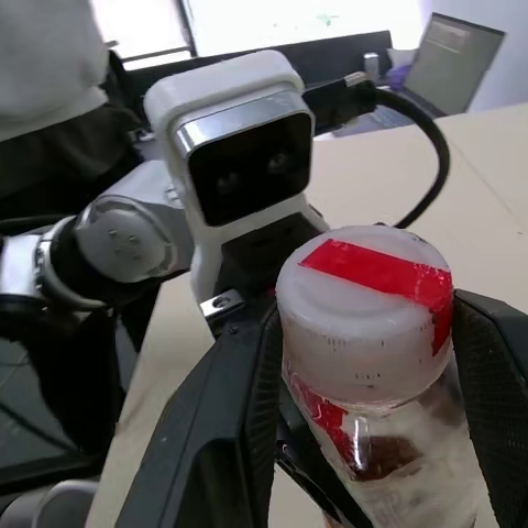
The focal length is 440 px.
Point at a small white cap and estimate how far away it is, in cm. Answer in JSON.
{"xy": [360, 341], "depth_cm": 8.4}
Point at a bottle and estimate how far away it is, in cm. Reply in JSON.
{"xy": [364, 292], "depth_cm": 9.1}
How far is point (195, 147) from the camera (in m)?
0.121
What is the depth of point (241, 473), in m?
0.064
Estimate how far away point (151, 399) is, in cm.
34.4
